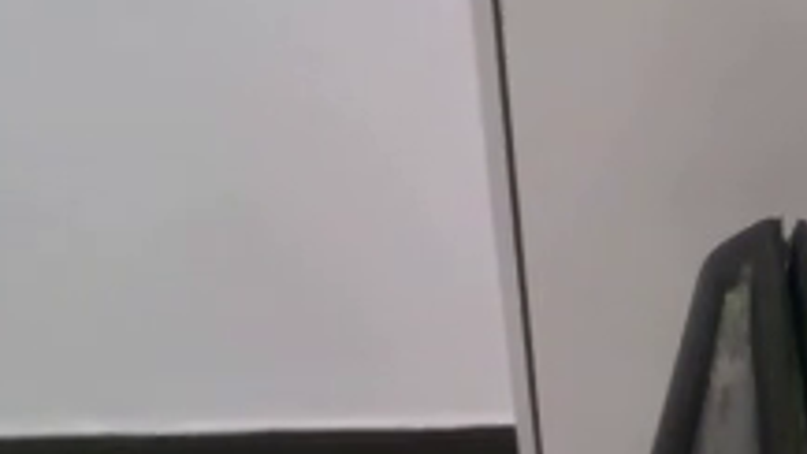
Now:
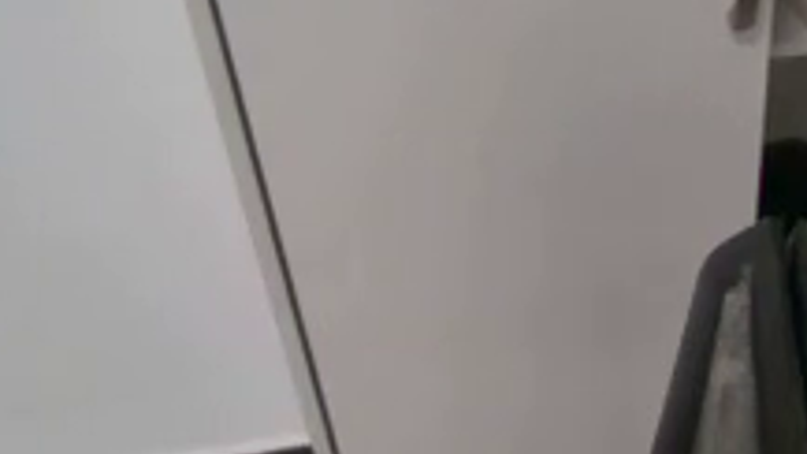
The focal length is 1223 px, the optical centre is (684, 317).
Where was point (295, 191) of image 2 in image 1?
[546, 184]
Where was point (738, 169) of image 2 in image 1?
out of view
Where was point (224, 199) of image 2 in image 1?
[460, 179]
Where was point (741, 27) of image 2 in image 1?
out of view
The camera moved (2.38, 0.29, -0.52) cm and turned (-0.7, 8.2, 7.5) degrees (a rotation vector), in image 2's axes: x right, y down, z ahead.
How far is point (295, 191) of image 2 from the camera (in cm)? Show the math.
Match in image 1: (546, 184)
Lens distortion: small
With the camera's turn undone = (546, 184) rotated by (0.7, -8.2, -7.5) degrees = (347, 196)
Shift in x = 347 - 295 = 52 px
Pixels from centre = 347 - 684 = -337 px
Depth = (focal length × move right - pixels from centre × move ahead) / shift = (1223 × 2.38 - (-337) × (-0.52)) / 52 = (2910.74 - 175.24) / 52 = 2735.5 / 52 = 52.6 cm
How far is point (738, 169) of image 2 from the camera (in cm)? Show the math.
Match in image 1: out of view, so can't triangulate
Depth ≈ 58.8 cm
